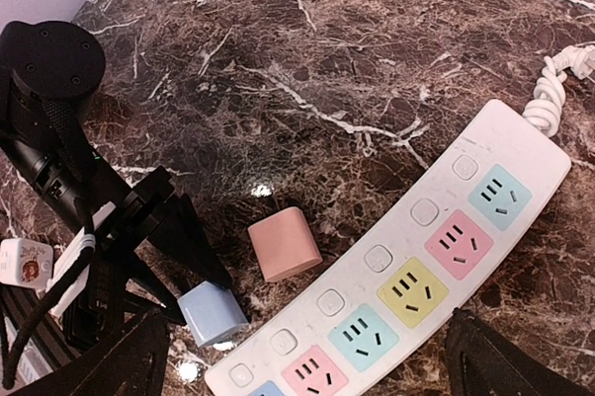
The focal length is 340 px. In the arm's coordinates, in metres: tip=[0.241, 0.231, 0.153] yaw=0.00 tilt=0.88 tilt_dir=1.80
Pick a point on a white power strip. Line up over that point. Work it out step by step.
White power strip: at (429, 253)
Going straight down, the gripper lands at: (358, 312)
Gap right in the image ≈ 0.047 m
Gap up in the image ≈ 0.035 m
Image right, in the arm's axes = (cos(yaw), sin(yaw)) = (cos(0.00), sin(0.00)) = (1.000, 0.000)
Image up, in the arm's axes = (-sin(yaw), cos(yaw)) = (0.000, 1.000)
Move = gap right × image right + gap up × image up = 0.047 × (1.000, 0.000) + 0.035 × (0.000, 1.000) = (0.047, 0.035) m
New position = tip + move = (0.241, 0.231) + (0.047, 0.035) = (0.288, 0.266) m
Length of the move = √(0.047² + 0.035²) = 0.059 m
Lined up to begin with (within 0.02 m)? 0.059 ≥ 0.02, so no
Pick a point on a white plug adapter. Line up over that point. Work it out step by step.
White plug adapter: at (25, 258)
Going straight down, the gripper lands at: (358, 312)
Gap right in the image ≈ -0.368 m
Gap up in the image ≈ 0.018 m
Image right, in the arm's axes = (cos(yaw), sin(yaw)) = (cos(0.00), sin(0.00)) = (1.000, 0.000)
Image up, in the arm's axes = (-sin(yaw), cos(yaw)) = (0.000, 1.000)
Move = gap right × image right + gap up × image up = -0.368 × (1.000, 0.000) + 0.018 × (0.000, 1.000) = (-0.368, 0.018) m
New position = tip + move = (0.241, 0.231) + (-0.368, 0.018) = (-0.127, 0.249) m
Length of the move = √((-0.368)² + 0.018²) = 0.368 m
Lined up to begin with (within 0.02 m)? 0.368 ≥ 0.02, so no
